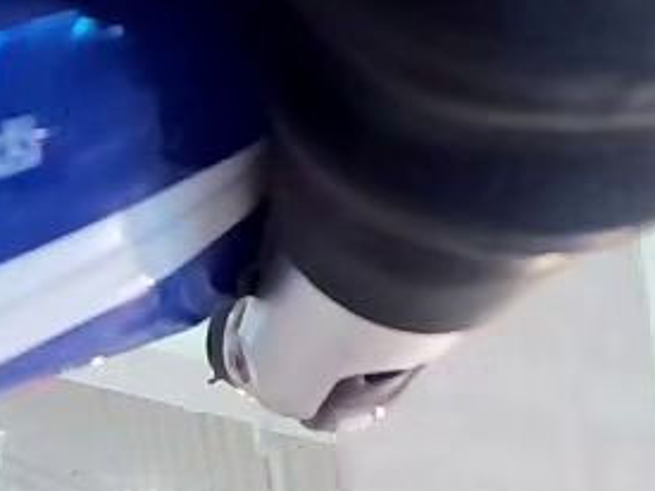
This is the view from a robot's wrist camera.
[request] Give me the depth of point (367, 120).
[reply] It's roughly 7.6 cm from the lens.
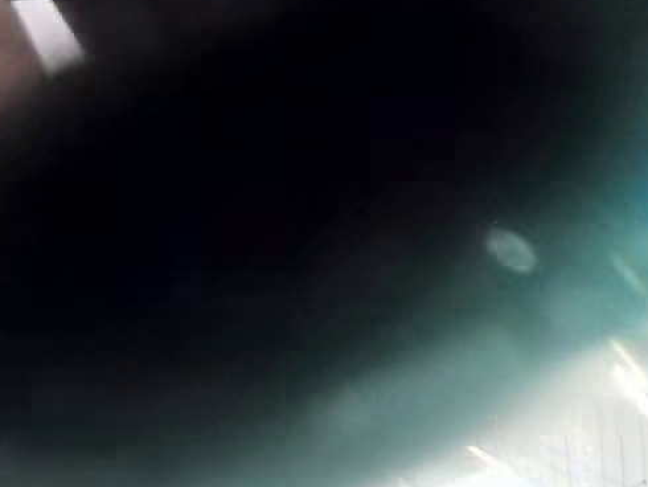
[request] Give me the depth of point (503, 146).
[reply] It's roughly 6.3 cm from the lens.
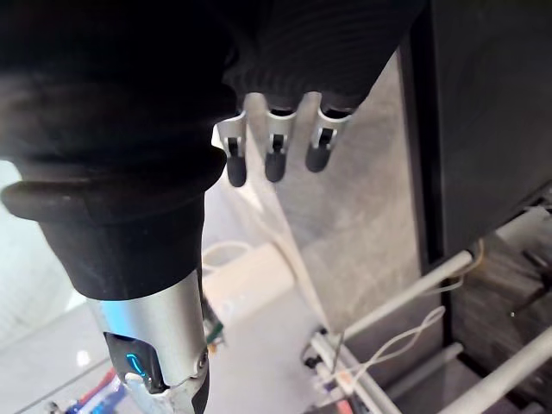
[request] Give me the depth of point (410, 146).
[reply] It's roughly 24.5 cm from the lens.
